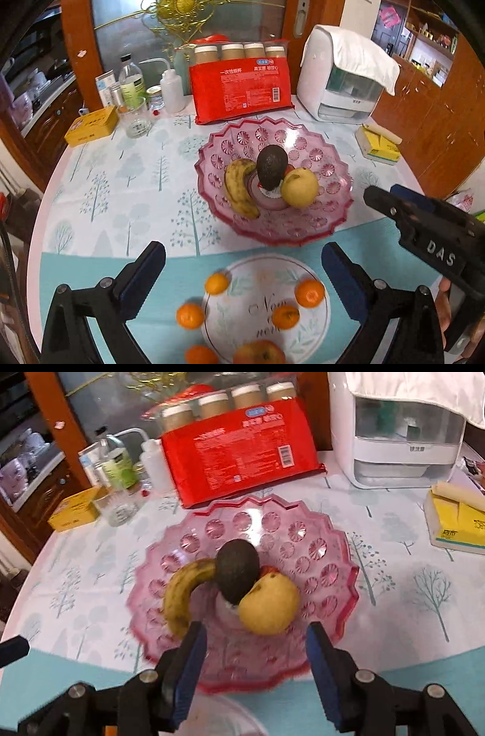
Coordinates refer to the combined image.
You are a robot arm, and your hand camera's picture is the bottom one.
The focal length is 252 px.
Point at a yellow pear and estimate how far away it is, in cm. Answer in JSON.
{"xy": [271, 604], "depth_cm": 26.0}
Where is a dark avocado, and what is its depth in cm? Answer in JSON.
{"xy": [237, 571], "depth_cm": 30.0}
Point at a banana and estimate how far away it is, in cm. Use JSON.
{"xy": [182, 596], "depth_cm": 29.5}
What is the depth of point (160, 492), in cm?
55.4
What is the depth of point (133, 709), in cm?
5.8
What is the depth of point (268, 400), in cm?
40.2
